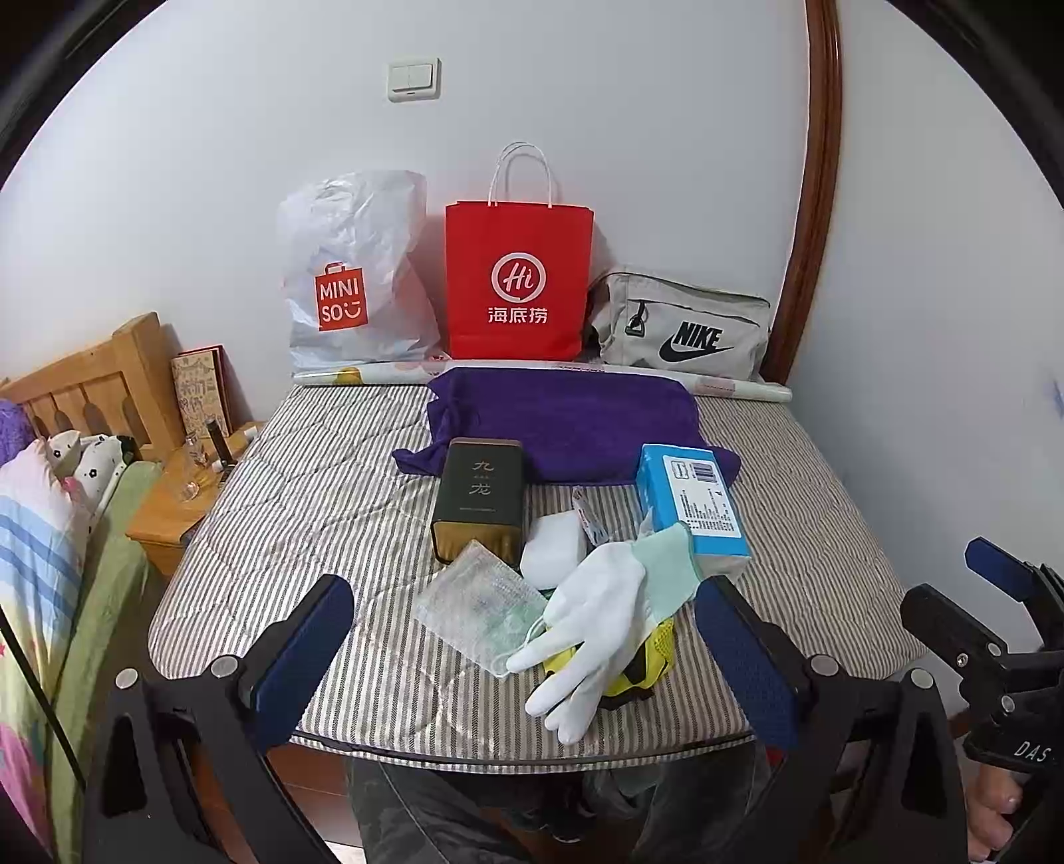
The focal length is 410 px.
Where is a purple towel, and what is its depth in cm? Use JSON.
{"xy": [582, 427], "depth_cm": 55.4}
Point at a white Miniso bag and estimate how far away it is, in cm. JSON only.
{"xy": [349, 232], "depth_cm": 49.1}
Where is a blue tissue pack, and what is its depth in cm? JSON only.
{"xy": [677, 481], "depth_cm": 39.8}
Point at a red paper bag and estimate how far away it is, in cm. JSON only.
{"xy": [515, 259], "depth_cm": 57.8}
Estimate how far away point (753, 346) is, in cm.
64.7
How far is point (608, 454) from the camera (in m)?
0.462
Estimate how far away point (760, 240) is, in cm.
66.1
